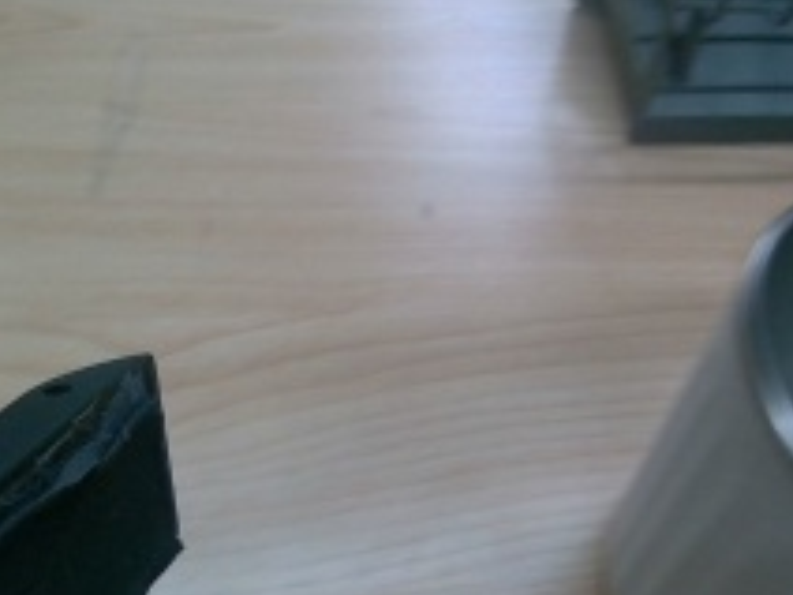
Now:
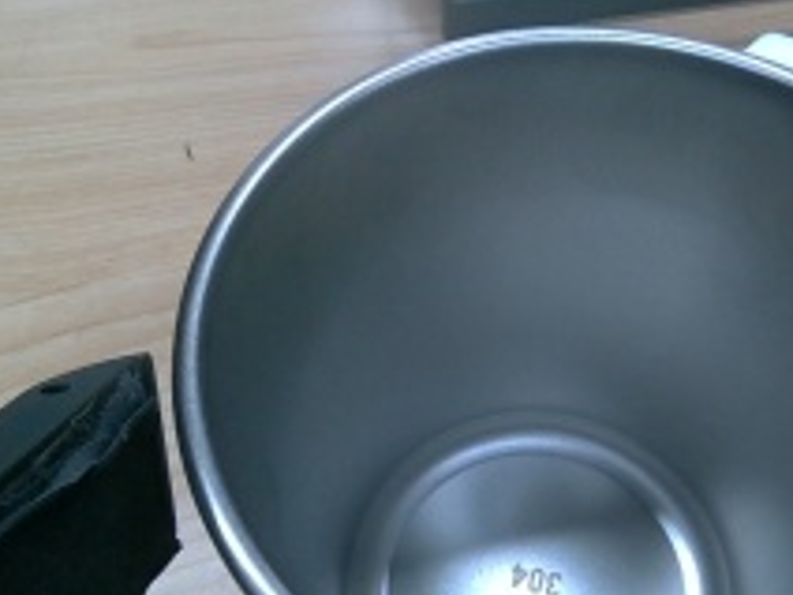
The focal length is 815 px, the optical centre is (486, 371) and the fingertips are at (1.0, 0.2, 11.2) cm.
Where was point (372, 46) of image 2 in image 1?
[566, 141]
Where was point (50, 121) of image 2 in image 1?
[309, 170]
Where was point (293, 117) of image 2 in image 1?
[511, 192]
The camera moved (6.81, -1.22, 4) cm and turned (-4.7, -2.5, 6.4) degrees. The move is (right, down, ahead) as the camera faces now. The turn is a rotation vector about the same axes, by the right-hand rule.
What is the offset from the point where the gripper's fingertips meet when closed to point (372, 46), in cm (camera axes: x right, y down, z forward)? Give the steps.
In image 1: (566, 141)
Lens distortion: small
With the camera's turn undone = (566, 141) rotated by (4.7, 2.5, -6.4) degrees = (574, 56)
Shift in x = 574 − 372 = 202 px
Pixels from centre = 574 − 486 = 88 px
Depth = (focal length × move right − pixels from centre × move ahead) ÷ shift = (815 × 6.81 − 88 × 4) ÷ 202 = (5550.15 − 352) ÷ 202 = 5198.15 ÷ 202 = 25.7 cm
Right of the camera = (x − centre x) × depth ÷ focal length = (372 − 486) × 25.7 ÷ 815 = -3.6 cm
Down from the camera = (y − centre y) × depth ÷ focal length = (46 − 371) × 25.7 ÷ 815 = -10.2 cm
Offset = (right, down, depth) − fingertips = (-3.6, -10.2, 25.7) − (1.0, 0.2, 11.2) = (-4.6, -10.4, 14.5) cm
Would closing now pinch that exact spot? no
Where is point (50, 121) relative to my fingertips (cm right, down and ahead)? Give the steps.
In image 1: (309, 170)
Lens distortion: small
With the camera's turn undone = (309, 170) rotated by (4.7, 2.5, -6.4) degrees = (317, 119)
Shift in x = 317 − 50 = 267 px
Pixels from centre = 317 − 486 = -169 px
Depth = (focal length × move right − pixels from centre × move ahead) ÷ shift = (815 × 6.81 − (-169) × 4) ÷ 267 = (5550.15 − (-676)) ÷ 267 = 6226.15 ÷ 267 = 23.3 cm
Right of the camera = (x − centre x) × depth ÷ focal length = (50 − 486) × 23.3 ÷ 815 = -12.5 cm
Down from the camera = (y − centre y) × depth ÷ focal length = (121 − 371) × 23.3 ÷ 815 = -7.1 cm
Offset = (right, down, depth) − fingertips = (-12.5, -7.1, 23.3) − (1.0, 0.2, 11.2) = (-13.5, -7.3, 12.1) cm
Would closing now pinch that exact spot? no
